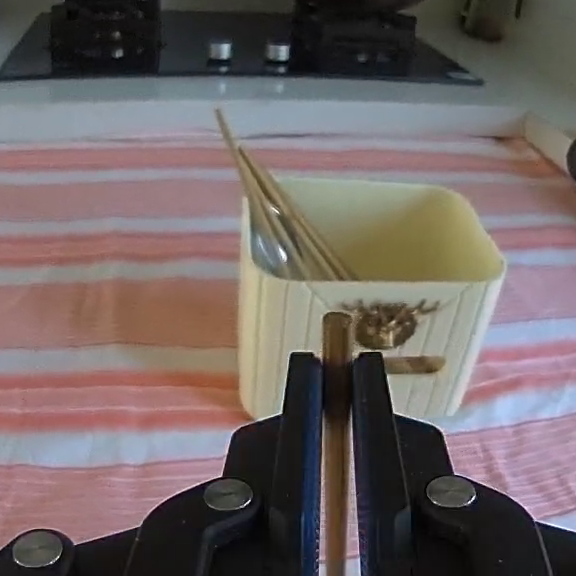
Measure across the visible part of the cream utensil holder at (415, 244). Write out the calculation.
Actual size ~ 15.5 cm
Opposite edges: (239, 296), (495, 301)
Size in pixels = sqrt((495 - 239)**2 + (301 - 296)**2) = 256 px
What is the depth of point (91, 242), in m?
0.550
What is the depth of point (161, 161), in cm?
71.2
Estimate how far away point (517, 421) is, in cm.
42.6
